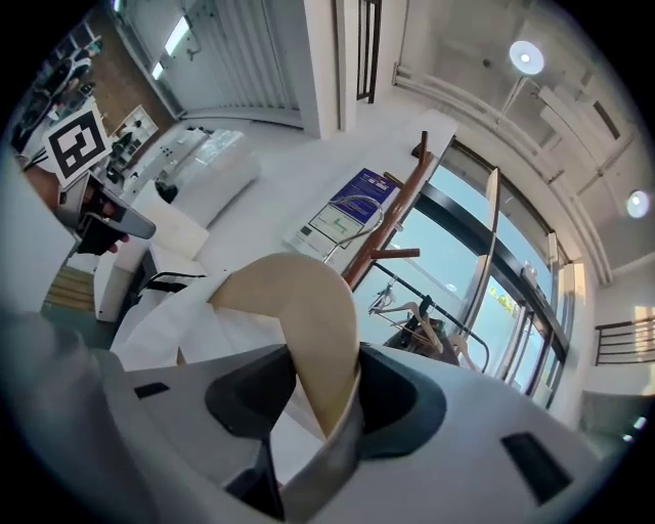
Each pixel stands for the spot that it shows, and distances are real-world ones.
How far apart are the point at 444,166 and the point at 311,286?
276.1 centimetres

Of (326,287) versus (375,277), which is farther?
(375,277)

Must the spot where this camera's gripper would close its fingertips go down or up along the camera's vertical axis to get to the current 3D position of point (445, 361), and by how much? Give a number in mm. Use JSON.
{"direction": "down", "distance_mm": 368}

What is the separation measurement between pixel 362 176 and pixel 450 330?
139.7 cm

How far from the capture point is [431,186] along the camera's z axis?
1.33 m

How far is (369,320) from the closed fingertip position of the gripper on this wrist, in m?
1.06

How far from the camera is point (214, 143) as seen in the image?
0.80 meters

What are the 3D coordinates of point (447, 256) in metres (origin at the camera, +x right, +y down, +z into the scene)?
(1.155, -0.082, 1.272)

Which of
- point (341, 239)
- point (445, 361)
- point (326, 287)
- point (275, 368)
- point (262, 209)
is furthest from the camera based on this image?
point (262, 209)

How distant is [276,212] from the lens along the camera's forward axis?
1.03 m

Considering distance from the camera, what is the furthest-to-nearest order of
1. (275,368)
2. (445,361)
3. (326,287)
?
1. (445,361)
2. (326,287)
3. (275,368)

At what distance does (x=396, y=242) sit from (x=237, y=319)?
1418mm

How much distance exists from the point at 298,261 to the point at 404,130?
210.2cm

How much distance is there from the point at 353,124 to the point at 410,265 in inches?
61.91

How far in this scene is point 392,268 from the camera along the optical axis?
1244 millimetres

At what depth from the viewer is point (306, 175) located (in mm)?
1121

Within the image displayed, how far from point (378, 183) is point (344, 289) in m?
1.19

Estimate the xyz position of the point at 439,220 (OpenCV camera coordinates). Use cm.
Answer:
(114.8, -45.7, 135.6)

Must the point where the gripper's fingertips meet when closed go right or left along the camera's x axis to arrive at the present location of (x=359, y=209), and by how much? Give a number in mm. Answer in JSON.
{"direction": "right", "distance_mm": 217}

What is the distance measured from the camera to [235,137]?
779 millimetres

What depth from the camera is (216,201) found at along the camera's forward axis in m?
0.95

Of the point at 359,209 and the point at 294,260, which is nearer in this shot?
the point at 294,260

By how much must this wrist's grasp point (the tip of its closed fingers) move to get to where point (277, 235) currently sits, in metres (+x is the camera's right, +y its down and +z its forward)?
(-0.326, -0.245, 0.881)

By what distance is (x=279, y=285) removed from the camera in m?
0.10

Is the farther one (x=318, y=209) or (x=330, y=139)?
(x=330, y=139)

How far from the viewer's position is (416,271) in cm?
123.6

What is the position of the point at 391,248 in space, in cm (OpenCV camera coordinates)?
(56.5, -14.9, 131.3)
